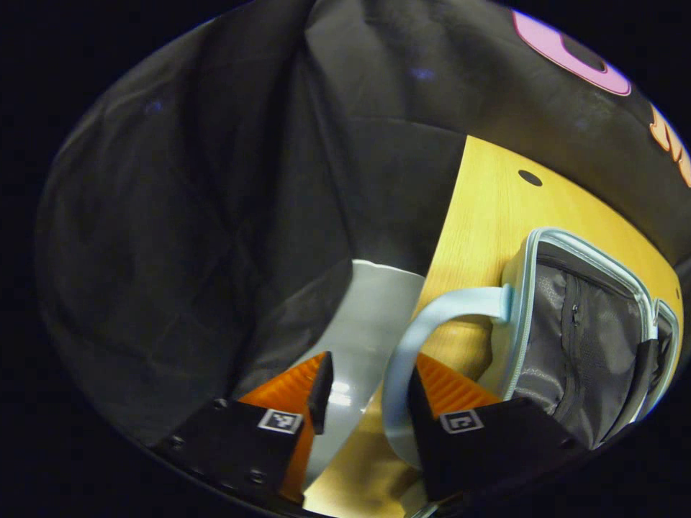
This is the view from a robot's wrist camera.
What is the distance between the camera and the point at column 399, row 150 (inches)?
18.8 in from the camera.
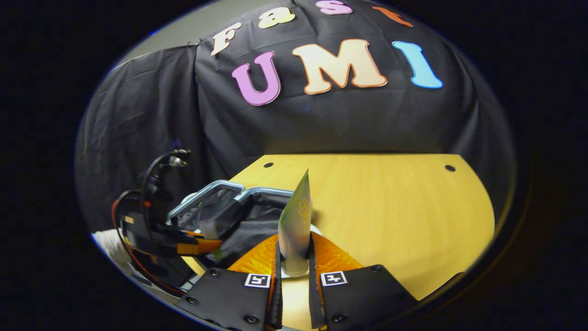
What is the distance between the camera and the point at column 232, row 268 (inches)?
2.9 in from the camera.
